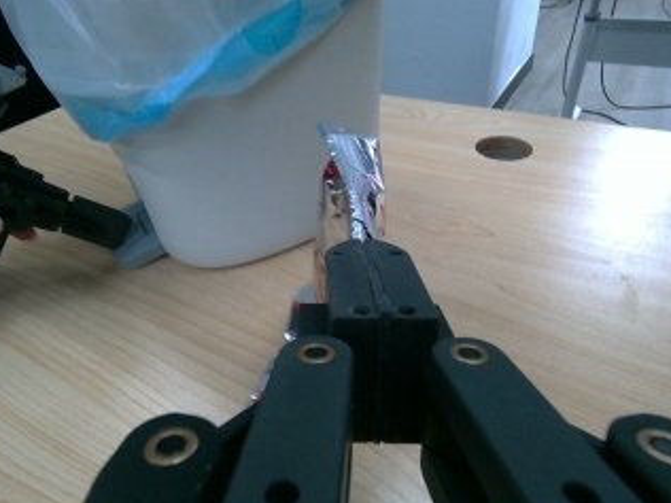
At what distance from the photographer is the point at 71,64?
0.224m

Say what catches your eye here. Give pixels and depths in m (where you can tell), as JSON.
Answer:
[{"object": "crumpled silver snack wrapper", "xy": [353, 179]}, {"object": "pale blue bag", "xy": [173, 51], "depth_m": 0.211}]

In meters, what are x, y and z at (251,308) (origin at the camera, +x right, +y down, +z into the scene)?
(-0.052, 0.035, 0.285)

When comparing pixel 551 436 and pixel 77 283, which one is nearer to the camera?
pixel 551 436

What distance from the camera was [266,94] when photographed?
0.248m

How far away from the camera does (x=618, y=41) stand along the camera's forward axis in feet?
5.095

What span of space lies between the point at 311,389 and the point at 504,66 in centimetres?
210.8

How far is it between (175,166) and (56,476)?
16.4cm

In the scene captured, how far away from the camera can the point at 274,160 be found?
0.905ft

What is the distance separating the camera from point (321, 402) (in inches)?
2.37

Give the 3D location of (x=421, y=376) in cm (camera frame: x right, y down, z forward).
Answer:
(1.5, 2.2, 8.1)

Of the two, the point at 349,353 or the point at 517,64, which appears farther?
the point at 517,64

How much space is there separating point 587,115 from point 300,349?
209.4 centimetres

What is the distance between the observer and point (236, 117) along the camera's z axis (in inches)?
9.73

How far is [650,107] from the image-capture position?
6.074 ft

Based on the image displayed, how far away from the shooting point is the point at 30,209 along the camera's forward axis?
0.901 feet

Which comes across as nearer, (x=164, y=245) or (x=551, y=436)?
(x=551, y=436)

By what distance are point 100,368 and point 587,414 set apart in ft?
0.830
